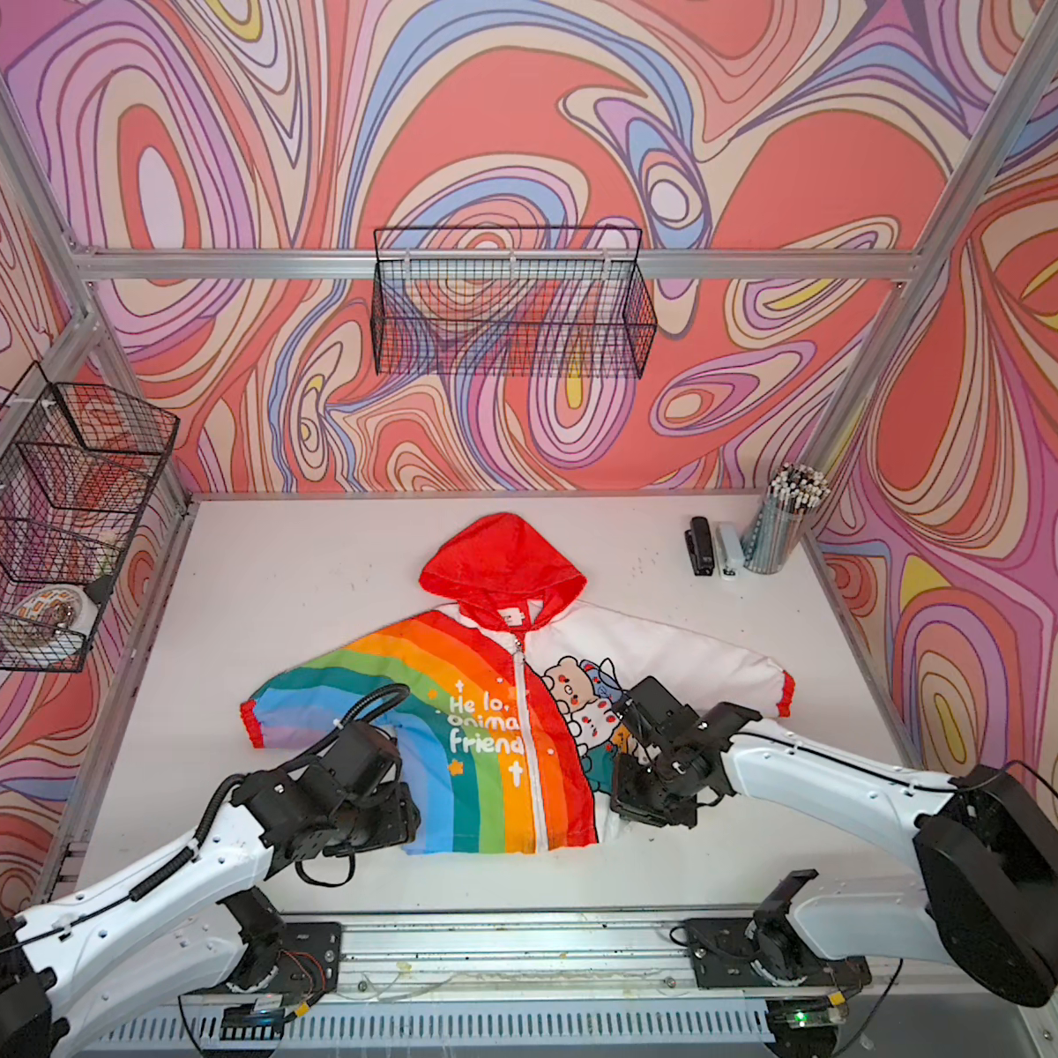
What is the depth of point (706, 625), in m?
1.043
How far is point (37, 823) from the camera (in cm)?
84.8
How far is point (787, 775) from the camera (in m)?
0.553
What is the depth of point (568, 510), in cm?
121.9
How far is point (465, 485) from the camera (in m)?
1.255
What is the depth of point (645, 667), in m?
0.987
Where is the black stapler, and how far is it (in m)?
(698, 538), 1.114 m
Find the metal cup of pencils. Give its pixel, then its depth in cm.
(770, 532), 104.7 cm
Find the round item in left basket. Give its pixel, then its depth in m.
(55, 617), 0.720 m
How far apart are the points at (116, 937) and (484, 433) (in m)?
0.912
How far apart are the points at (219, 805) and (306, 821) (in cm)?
7.7
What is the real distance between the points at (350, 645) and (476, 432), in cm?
44.6
